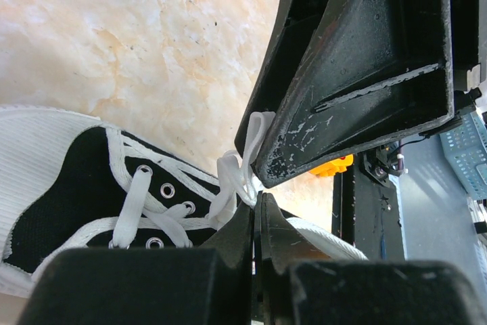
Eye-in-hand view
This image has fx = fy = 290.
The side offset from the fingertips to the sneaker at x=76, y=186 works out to 8.5 centimeters to the left.
